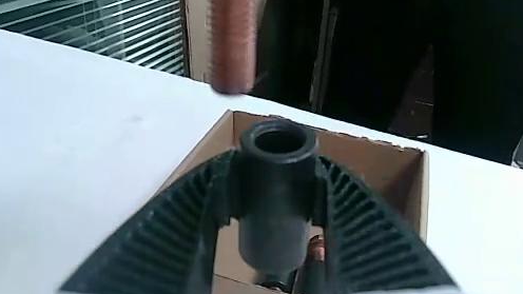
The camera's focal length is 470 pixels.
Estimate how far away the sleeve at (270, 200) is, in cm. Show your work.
Actual span ≈ 1.9 cm
Endpoints: (242, 200), (314, 201)
Apparent span = √((314 - 242)² + (201 - 200)²) = 72 px
Depth = focal length × actual span / apparent span = 470 × 1.9 / 72 = 12.4 cm
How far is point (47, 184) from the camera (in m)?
0.356
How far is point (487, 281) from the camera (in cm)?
30.7
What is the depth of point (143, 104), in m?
0.479
